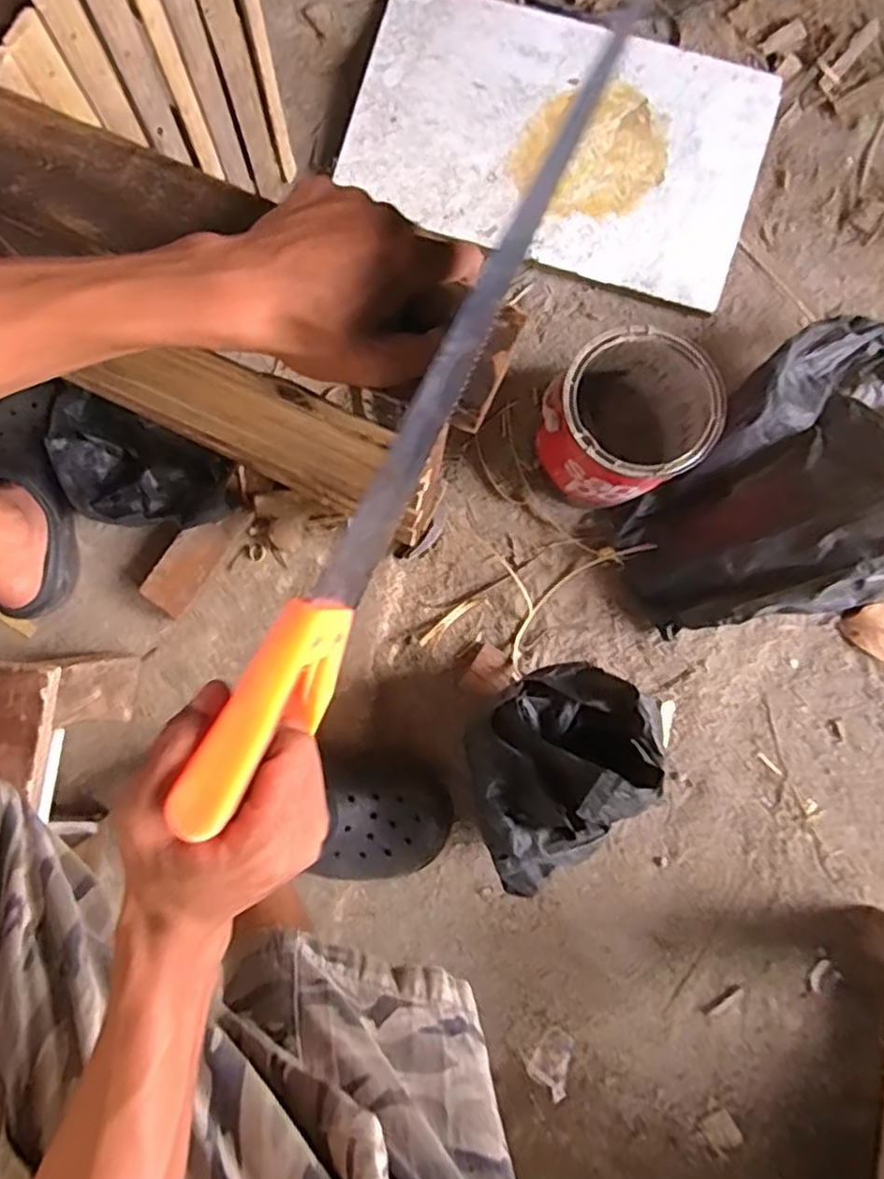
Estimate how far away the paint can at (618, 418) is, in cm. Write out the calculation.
Edges: (540, 418), (724, 418)
Actual span ≈ 19.8 cm
Span in pixels = 724 - 540 = 184 px
Focal length ≈ 680 px
Depth = focal length * actual span / span in pixels = 680 * 19.8 / 184 = 73.2 cm
